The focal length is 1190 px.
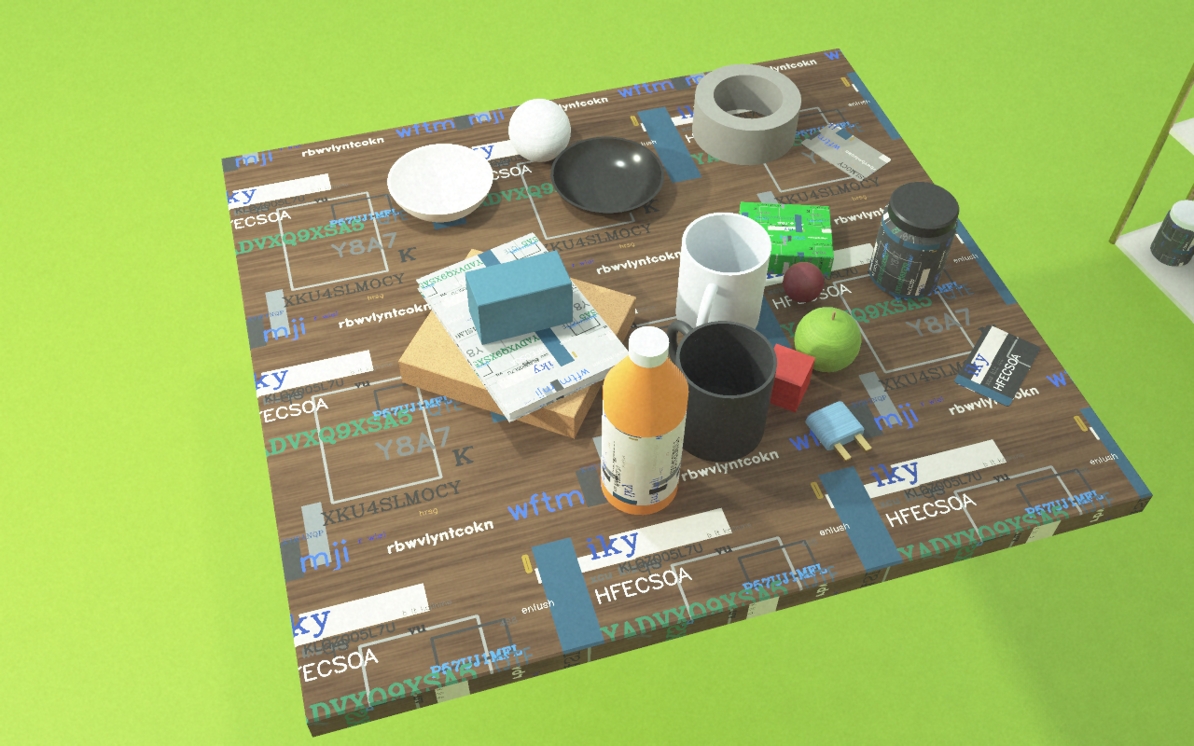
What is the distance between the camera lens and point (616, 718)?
5.341 feet

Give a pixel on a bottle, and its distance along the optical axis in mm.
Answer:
[643, 425], 919 mm

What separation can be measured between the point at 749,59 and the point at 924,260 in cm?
154.3

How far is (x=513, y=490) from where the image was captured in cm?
103.2

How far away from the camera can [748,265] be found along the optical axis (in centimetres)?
115.0

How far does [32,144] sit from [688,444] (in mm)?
1855

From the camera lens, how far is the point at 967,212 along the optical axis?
2.27 m

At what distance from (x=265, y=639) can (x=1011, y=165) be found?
5.413ft

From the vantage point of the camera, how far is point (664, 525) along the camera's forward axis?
1011mm

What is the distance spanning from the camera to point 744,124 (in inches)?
50.06

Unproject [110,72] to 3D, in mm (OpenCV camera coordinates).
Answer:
(-1025, -634, 2514)

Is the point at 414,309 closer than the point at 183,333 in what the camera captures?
Yes

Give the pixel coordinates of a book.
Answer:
(528, 357)

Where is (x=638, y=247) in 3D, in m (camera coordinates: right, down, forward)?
(0.042, -0.128, 1.221)

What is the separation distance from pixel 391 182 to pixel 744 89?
0.41 m

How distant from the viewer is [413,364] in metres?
1.08

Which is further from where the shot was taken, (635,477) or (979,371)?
(979,371)

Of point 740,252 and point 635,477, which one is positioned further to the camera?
point 740,252

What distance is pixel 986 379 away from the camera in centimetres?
111.5
